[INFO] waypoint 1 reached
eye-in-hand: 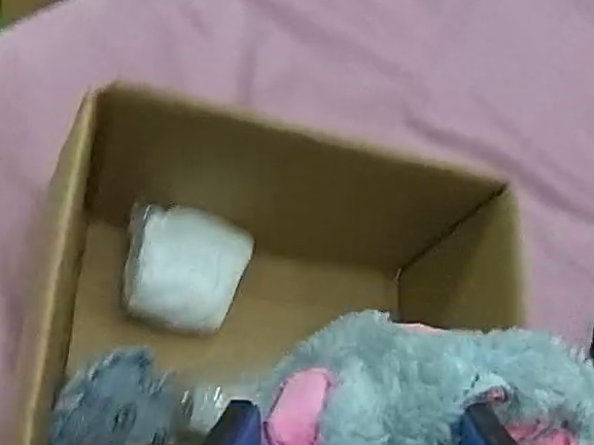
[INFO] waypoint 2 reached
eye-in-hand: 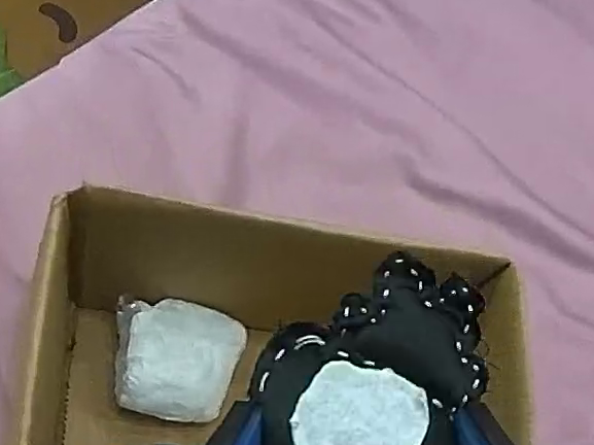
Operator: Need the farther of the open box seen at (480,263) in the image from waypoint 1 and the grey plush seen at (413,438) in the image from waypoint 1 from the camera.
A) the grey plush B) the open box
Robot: B
